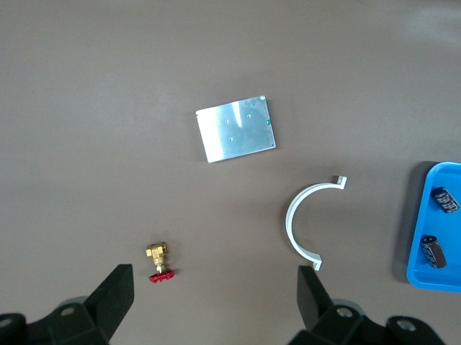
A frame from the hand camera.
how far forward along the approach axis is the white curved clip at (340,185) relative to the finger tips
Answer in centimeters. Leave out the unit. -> 38.2
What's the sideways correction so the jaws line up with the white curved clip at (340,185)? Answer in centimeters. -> 21.9 right
